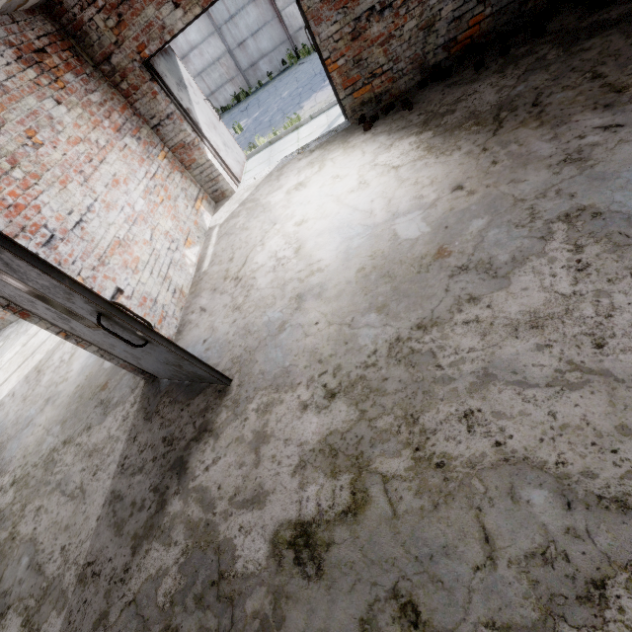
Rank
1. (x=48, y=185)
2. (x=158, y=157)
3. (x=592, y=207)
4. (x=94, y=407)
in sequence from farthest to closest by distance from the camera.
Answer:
(x=158, y=157), (x=94, y=407), (x=48, y=185), (x=592, y=207)

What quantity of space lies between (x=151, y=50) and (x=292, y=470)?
5.71 m

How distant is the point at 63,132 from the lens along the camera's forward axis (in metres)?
3.67

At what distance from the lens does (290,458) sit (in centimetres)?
234

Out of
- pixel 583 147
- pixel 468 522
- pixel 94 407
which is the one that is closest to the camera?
pixel 468 522

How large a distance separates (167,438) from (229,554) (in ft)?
4.43

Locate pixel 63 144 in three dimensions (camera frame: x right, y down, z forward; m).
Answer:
(-2.89, -1.96, 3.62)

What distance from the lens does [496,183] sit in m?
2.92

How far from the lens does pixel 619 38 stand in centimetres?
323

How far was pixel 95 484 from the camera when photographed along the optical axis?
10.6 ft

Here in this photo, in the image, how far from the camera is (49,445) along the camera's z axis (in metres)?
4.09

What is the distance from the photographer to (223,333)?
144 inches

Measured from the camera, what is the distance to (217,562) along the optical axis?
2168 mm

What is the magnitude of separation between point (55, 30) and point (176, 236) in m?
2.87

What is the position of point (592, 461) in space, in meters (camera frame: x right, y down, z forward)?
(1.36, 0.72, 1.55)

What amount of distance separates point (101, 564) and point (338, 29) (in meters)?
6.59

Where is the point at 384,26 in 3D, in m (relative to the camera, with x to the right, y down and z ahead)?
(0.94, -3.98, 4.34)

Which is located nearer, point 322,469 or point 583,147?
point 322,469

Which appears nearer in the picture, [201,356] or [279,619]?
[279,619]

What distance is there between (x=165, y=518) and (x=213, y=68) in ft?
66.9

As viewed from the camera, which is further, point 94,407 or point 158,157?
point 158,157

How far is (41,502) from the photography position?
350cm

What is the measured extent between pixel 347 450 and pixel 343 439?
80mm
